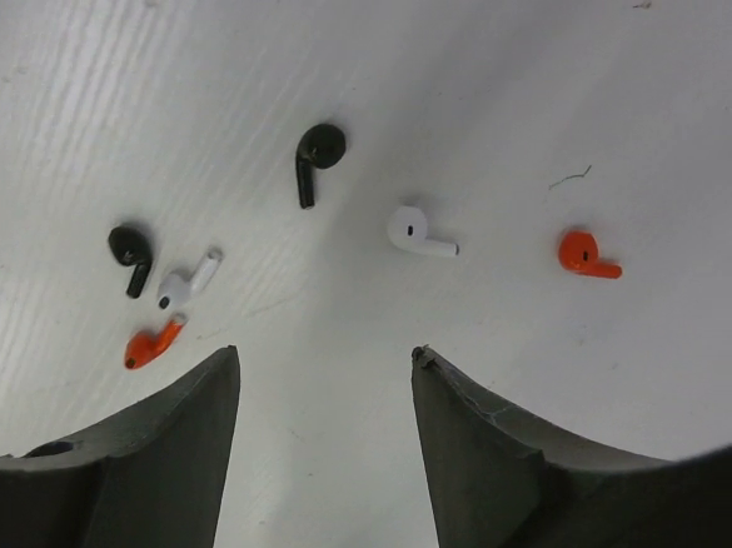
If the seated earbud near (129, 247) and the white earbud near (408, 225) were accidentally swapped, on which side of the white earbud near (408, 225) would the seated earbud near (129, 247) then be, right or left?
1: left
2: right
2

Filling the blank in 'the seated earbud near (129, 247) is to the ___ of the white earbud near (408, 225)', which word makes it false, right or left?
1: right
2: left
1

